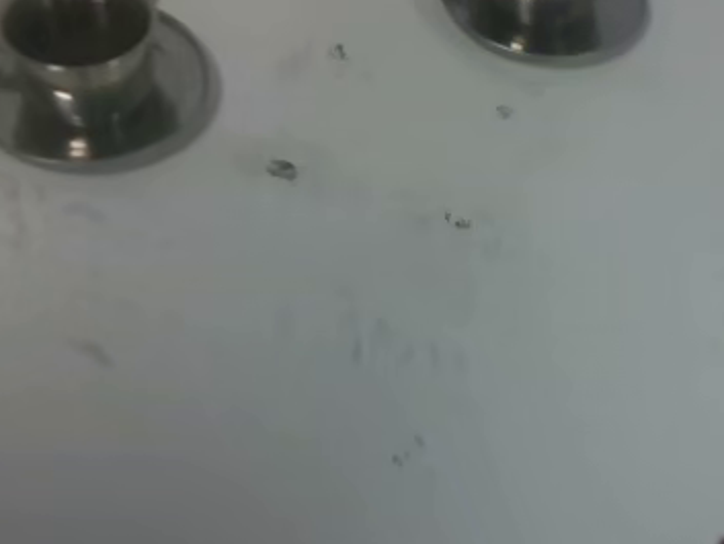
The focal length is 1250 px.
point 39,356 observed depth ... 42.3 cm
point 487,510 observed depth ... 39.4 cm
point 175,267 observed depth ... 45.0 cm
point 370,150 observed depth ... 49.2 cm
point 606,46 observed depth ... 53.4 cm
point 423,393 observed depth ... 42.1 cm
